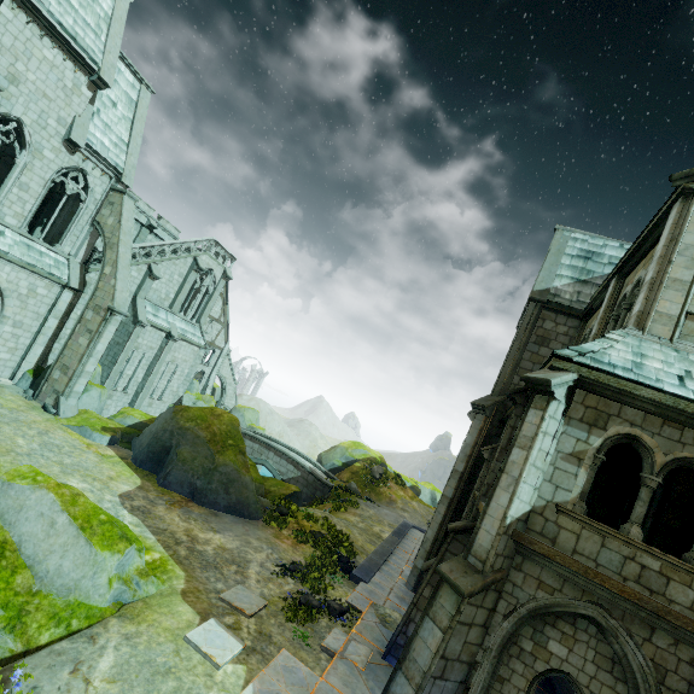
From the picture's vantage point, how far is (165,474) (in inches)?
615

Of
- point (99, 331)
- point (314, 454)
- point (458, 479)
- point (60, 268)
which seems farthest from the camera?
point (314, 454)

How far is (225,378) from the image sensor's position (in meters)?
42.5

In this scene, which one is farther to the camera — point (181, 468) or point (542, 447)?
point (181, 468)

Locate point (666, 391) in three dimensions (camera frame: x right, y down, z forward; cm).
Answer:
(610, 87, 763)

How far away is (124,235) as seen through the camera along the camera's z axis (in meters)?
20.1

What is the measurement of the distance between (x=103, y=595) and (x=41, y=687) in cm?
223

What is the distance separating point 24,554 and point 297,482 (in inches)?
937

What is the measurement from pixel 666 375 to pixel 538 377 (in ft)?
7.82

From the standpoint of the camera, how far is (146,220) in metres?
27.0

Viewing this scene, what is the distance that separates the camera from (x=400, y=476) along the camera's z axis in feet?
125

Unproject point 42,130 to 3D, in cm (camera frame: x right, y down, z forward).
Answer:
(-1419, -1002, 1769)

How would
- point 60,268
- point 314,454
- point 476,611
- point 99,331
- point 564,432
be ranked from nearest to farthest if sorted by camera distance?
point 476,611
point 564,432
point 99,331
point 60,268
point 314,454

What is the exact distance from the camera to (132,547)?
8887 mm

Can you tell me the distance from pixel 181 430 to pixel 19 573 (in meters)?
9.39

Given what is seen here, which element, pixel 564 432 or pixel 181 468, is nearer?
pixel 564 432

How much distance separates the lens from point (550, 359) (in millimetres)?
8265

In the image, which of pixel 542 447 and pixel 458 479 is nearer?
pixel 542 447

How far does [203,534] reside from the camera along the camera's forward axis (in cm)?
1326

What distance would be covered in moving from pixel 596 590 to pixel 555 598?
27.6 inches

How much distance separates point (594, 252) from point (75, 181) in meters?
28.3

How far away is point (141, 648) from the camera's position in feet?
23.6

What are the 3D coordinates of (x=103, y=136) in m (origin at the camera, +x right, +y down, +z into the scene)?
(-12.89, -11.02, 20.15)
